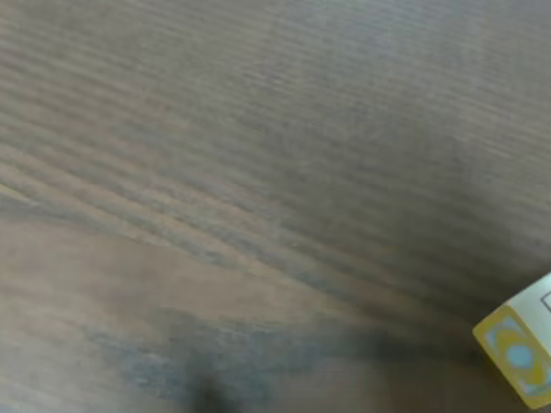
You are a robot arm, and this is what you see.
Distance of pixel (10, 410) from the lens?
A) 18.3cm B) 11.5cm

A

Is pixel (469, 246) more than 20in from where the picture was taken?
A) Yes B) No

B

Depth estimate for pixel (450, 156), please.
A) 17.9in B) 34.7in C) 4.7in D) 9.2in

D

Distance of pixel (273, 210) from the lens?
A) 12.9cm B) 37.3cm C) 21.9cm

C

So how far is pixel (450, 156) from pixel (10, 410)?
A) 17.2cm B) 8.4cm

A

